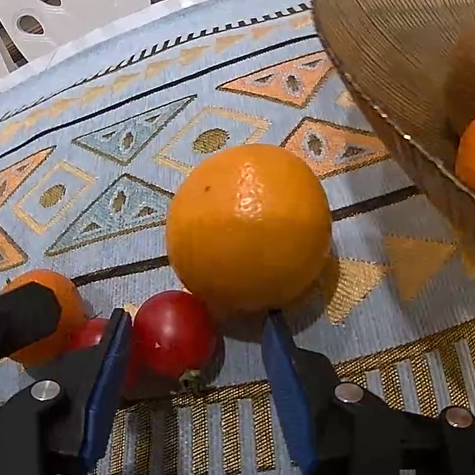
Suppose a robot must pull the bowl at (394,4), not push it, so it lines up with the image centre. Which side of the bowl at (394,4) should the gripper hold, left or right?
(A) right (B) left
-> B
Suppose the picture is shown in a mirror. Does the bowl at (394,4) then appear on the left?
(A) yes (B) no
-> A
